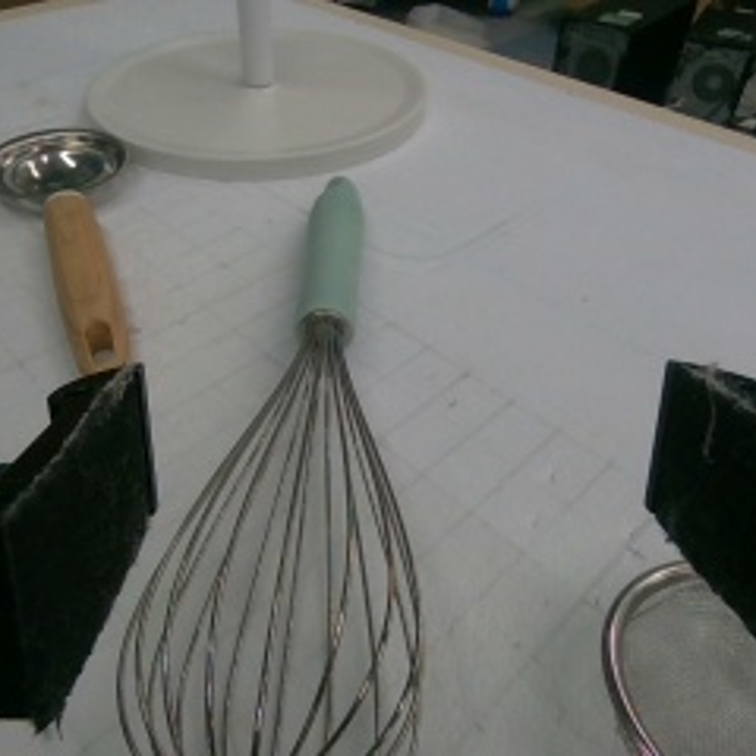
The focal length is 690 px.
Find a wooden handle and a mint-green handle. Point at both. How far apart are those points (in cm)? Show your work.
Wooden handle: at (83, 259), depth ≈ 27.1 cm
Mint-green handle: at (338, 209), depth ≈ 29.6 cm
Difference in the image plane ≈ 10.5 cm
Depth difference = 29.6 - 27.1 = 2.5 cm
Total distance = sqrt(difference in the image plane^2 + depth difference^2) = sqrt(10.5^2 + 2.5^2) = 10.8 cm
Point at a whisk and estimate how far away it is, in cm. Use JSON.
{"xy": [272, 644], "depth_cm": 17.7}
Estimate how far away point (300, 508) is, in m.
0.207
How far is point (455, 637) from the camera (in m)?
0.178
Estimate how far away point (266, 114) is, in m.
0.391
